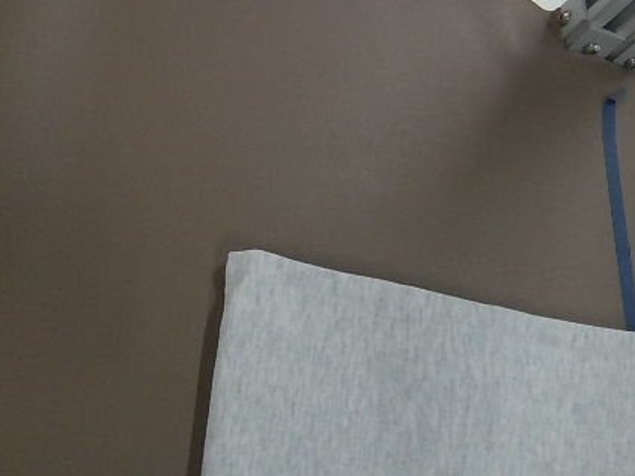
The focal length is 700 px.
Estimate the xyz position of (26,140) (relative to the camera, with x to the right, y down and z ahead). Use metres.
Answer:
(-0.128, -0.043, 0.303)

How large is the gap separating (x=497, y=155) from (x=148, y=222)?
20.0 cm

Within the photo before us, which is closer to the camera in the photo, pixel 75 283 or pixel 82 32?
pixel 75 283

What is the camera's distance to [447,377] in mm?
330

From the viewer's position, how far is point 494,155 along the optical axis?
0.40 m

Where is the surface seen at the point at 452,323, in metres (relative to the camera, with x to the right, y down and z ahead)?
(0.065, 0.041, 0.341)

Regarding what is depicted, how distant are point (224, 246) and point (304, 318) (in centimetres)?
4.9

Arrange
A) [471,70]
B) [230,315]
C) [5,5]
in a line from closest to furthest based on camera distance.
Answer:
[230,315] → [5,5] → [471,70]

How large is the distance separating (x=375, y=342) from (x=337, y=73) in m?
0.15

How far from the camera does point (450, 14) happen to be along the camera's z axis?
426 mm

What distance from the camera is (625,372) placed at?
0.37 meters

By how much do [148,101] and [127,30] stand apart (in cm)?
4.1

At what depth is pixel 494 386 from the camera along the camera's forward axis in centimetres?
33.7

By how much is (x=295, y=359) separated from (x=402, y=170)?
121mm

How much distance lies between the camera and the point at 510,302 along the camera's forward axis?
36.3cm

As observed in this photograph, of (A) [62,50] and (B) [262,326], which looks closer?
(B) [262,326]

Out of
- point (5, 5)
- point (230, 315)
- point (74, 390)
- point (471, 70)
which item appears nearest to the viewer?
point (74, 390)

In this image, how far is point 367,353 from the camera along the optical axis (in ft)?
1.05

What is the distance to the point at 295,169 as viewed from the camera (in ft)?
1.14

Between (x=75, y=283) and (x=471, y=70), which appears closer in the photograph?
(x=75, y=283)

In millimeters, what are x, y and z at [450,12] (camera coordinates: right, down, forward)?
(81, -137, 427)

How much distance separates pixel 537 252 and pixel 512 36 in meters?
0.14

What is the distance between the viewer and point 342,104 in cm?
37.1
